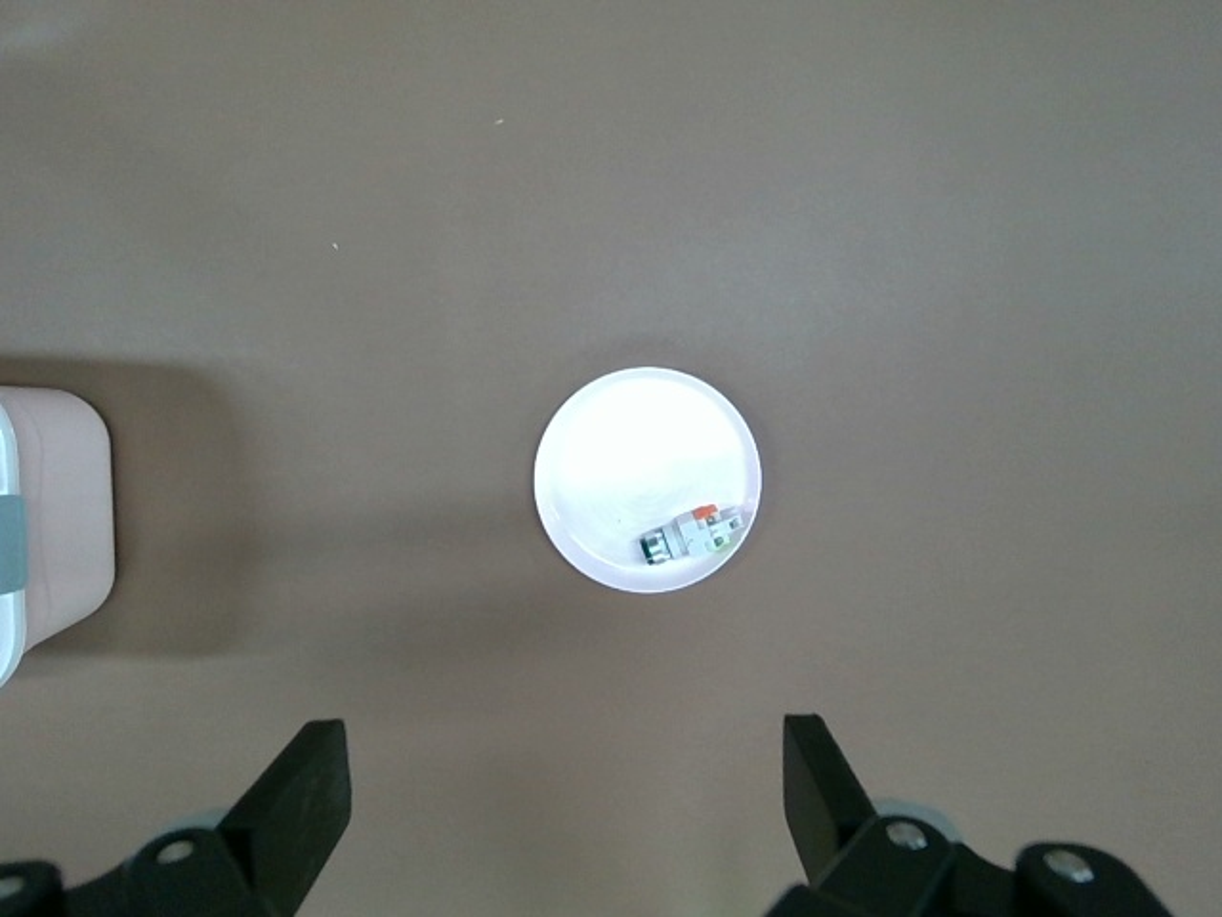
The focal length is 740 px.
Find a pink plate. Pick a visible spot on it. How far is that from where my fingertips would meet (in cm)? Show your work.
Where the fingertips would meet: pixel (566, 730), depth ≈ 16.4 cm
Pink plate: pixel (648, 476), depth ≈ 61.7 cm
Ahead = object depth − fingertip depth = 61.7 − 16.4 = 45.3 cm
Right of the fingertips ≈ 3.8 cm
Down from the fingertips ≈ -4.7 cm
Total distance = √(ahead² + right² + down²) = √(45.3² + 3.8² + (-4.7)²) = 45.7 cm
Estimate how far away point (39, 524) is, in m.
0.52
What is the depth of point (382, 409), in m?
0.62
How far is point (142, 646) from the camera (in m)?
0.65
